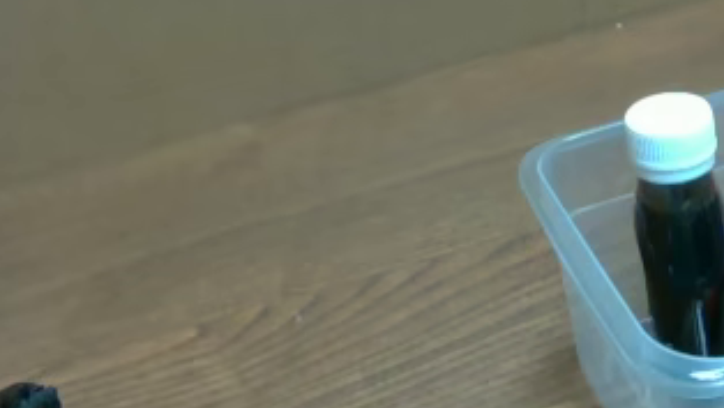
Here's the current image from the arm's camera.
**how far is it the bottle at (x=685, y=233) to the surface at (x=672, y=12)
Give it in cm.**
41.8cm

**The surface at (x=517, y=199) or the bottle at (x=685, y=233), which one's closer?**
The bottle at (x=685, y=233)

**The surface at (x=466, y=356): less than 20cm from camera?**
Nope

